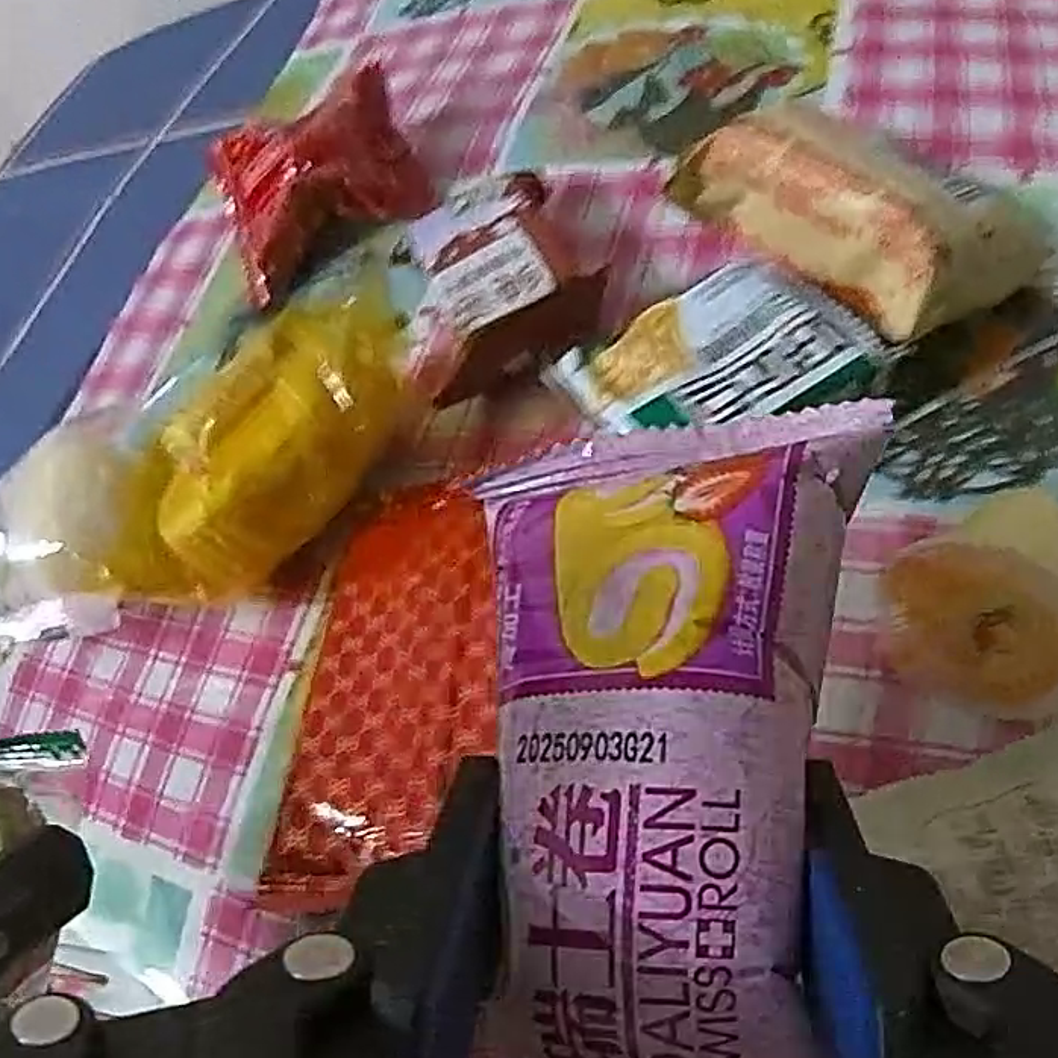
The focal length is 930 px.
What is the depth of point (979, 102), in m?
0.27
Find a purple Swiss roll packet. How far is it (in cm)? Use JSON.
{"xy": [664, 682], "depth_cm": 10.0}
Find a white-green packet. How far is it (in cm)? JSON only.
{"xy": [740, 356], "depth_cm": 21.6}
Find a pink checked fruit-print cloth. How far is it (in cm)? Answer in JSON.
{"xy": [998, 76], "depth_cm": 27.2}
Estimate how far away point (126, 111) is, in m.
0.47
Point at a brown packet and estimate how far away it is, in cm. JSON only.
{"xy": [497, 288], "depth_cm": 25.3}
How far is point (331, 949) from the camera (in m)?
0.07
